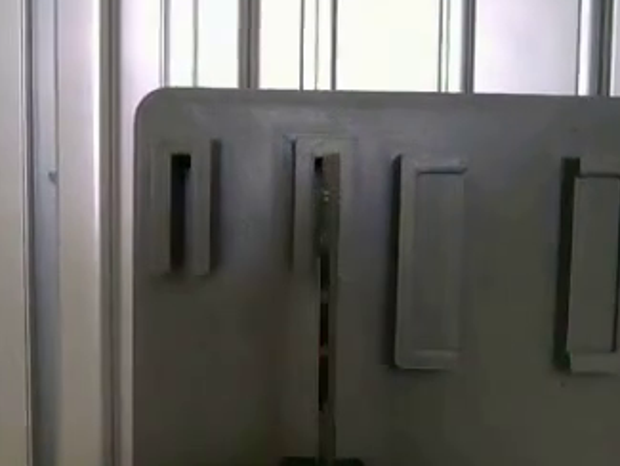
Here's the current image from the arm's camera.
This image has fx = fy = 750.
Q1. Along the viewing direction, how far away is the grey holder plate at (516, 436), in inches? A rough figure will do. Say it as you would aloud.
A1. Nine inches

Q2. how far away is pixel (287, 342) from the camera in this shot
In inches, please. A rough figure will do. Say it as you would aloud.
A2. Eight inches

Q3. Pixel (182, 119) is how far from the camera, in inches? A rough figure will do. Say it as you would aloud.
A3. Eight inches

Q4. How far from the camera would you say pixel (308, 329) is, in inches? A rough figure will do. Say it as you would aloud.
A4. Eight inches

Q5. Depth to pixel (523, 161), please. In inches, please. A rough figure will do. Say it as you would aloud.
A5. Eight inches

